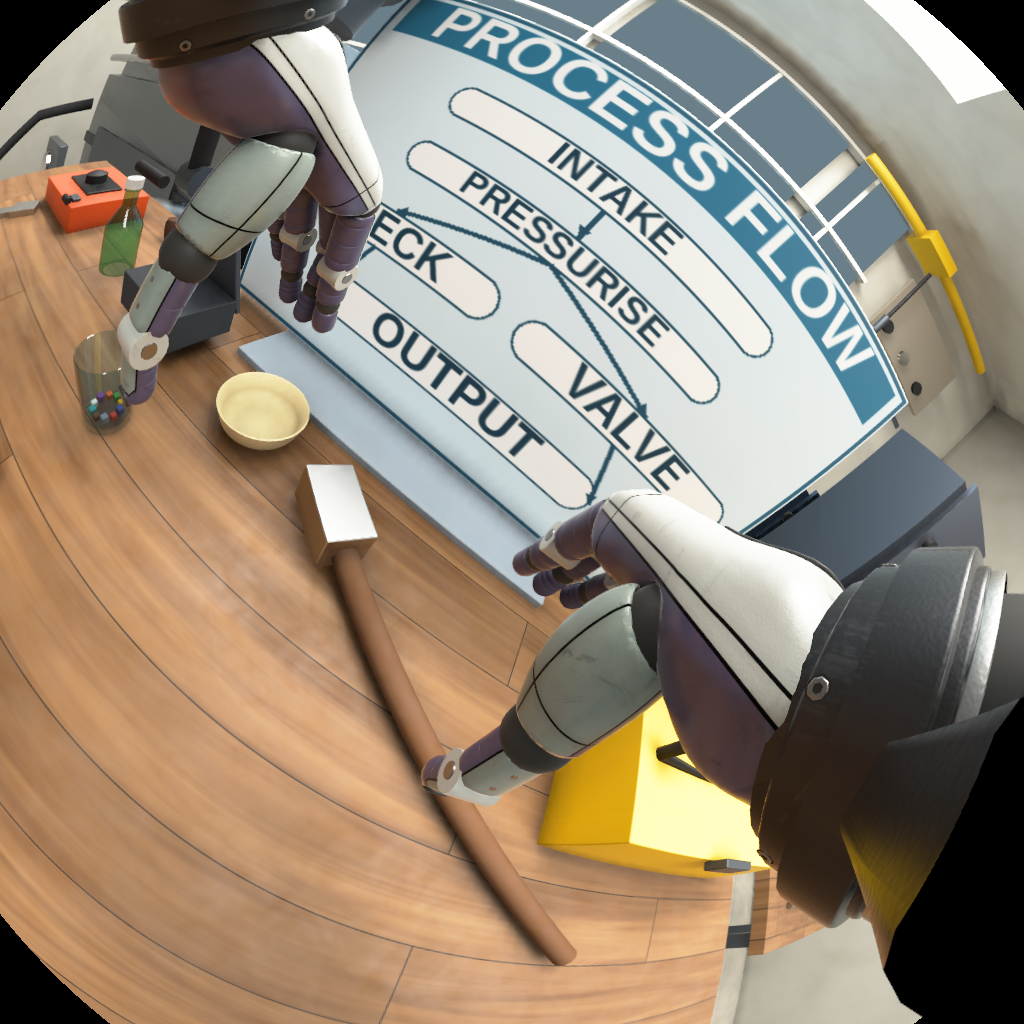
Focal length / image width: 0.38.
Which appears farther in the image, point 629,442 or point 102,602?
point 629,442

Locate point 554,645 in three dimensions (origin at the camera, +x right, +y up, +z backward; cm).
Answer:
(1.0, -3.1, -8.7)

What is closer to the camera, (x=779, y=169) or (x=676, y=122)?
(x=676, y=122)

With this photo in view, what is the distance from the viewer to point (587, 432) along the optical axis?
47.1 cm

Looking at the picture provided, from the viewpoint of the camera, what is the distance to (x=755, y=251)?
297 millimetres

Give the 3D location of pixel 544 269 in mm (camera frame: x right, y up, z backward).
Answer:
(36, 268, -376)

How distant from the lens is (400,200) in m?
0.357

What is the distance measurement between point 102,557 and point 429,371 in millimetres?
428

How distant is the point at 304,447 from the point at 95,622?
12.03 inches

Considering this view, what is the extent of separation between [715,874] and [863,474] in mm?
1898

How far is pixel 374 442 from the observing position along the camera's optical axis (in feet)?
1.588

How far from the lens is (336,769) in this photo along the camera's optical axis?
24.9 centimetres

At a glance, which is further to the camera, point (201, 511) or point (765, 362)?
point (765, 362)

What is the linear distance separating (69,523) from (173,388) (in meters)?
0.209

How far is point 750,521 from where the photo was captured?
0.471 metres

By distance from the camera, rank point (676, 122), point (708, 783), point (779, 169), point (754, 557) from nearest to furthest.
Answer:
1. point (754, 557)
2. point (676, 122)
3. point (708, 783)
4. point (779, 169)

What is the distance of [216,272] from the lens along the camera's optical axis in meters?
0.334

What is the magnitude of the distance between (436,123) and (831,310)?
504 mm

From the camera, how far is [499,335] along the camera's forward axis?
1.416 feet

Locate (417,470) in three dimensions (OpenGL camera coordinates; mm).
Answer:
(-125, 55, -507)

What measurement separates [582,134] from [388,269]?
0.934 feet

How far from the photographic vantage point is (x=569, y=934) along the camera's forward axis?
23.7 cm

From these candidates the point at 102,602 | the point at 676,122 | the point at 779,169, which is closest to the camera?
the point at 102,602
